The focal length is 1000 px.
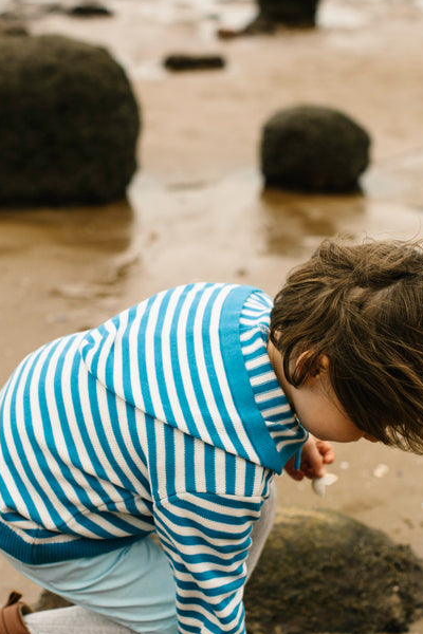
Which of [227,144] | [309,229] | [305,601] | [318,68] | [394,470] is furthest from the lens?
[318,68]

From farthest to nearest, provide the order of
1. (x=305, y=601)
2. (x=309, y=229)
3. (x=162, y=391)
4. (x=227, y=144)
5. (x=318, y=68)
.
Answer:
(x=318, y=68) → (x=227, y=144) → (x=309, y=229) → (x=305, y=601) → (x=162, y=391)

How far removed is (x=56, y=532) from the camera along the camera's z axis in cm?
201

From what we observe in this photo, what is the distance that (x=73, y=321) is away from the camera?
4.51 meters

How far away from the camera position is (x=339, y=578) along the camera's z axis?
8.85 ft

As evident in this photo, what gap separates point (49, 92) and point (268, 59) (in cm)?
578

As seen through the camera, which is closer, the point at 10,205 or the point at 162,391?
the point at 162,391

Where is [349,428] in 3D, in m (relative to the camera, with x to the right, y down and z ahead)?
(0.24, 0.20, 1.77)

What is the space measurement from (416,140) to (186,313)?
6.66m

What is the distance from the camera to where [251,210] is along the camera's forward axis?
6.38m

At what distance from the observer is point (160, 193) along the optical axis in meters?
6.73

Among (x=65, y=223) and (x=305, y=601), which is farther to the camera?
(x=65, y=223)

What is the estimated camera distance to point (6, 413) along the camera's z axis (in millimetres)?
2078

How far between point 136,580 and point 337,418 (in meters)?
0.62

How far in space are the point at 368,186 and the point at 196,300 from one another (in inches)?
206

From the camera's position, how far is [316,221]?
246 inches

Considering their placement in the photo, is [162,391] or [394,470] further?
[394,470]

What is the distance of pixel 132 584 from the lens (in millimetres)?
2074

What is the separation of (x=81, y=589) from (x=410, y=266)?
97cm

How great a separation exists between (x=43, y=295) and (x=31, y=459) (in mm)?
2885

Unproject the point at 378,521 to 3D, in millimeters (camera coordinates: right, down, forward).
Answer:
(530, 652, 3189)

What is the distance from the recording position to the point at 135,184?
22.8 ft

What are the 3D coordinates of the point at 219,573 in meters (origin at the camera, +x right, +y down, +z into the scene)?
(0.01, 0.47, 1.80)
